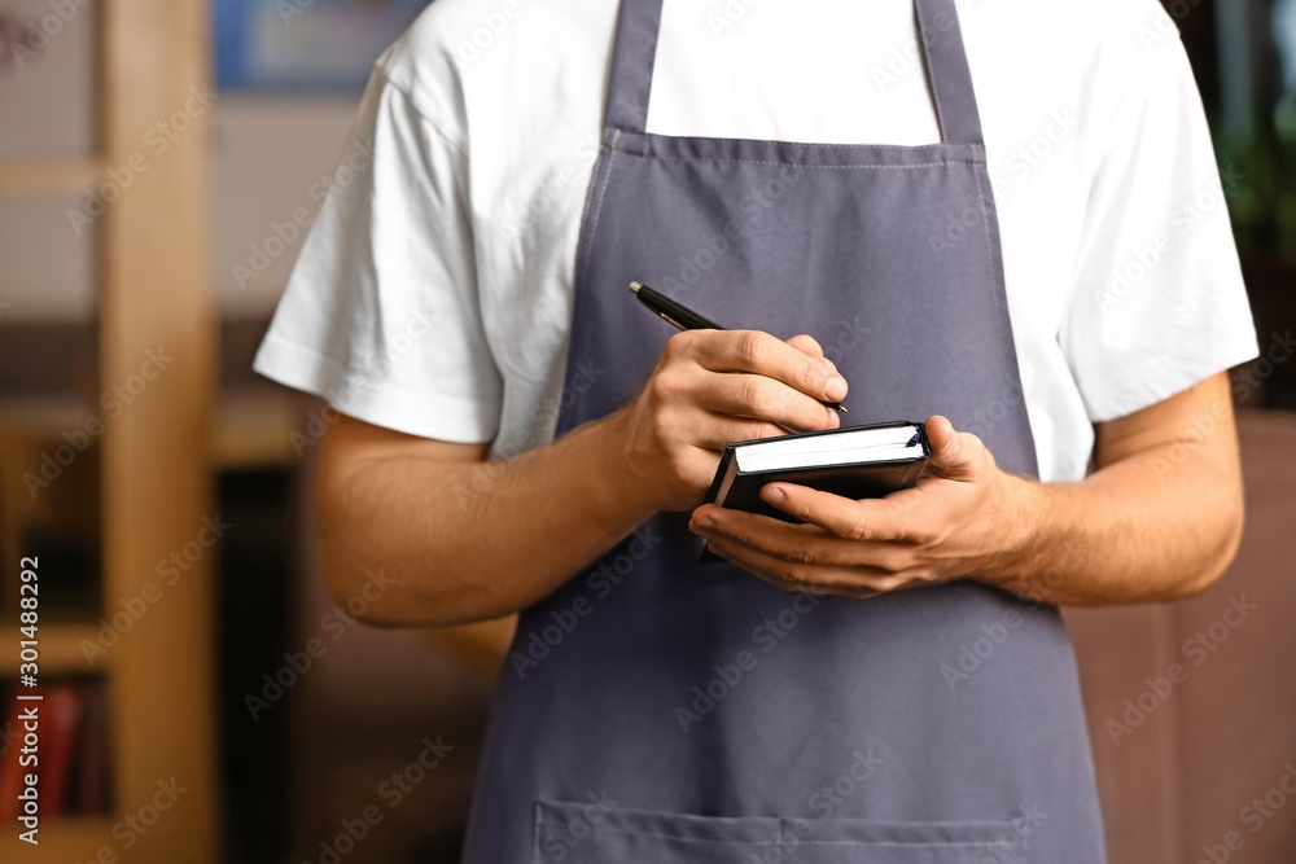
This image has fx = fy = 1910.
**What's the range from the camera to the black pen seen at [687, 319]?**
It's 98.2 cm away.

**Compared with the black notebook cover seen at [818, 477], is the spot at pixel [840, 3] closer to the camera?**
no

**Please report the distance between the lens and the t-shirt sleeve seen at [1155, 251].**
It's 106.1 cm away.

**Depth to the spot at pixel [1168, 128], please.**
Estimated at 105.6 cm.

**How much is the distance from the t-shirt sleeve seen at [1155, 251] to the spot at pixel [1183, 525]?**
approx 15.4 cm

**49 cm: is the spot at pixel [1183, 525] farther than that from the camera?**
yes

**From where this photo was taken, how far away is the spot at pixel [491, 27]?**
The camera is 106.7 cm from the spot at pixel [491, 27].

**What's the distance between the black pen seen at [687, 319] and the black notebook cover seen at [818, 477]?**
Looks like 12.3 cm.

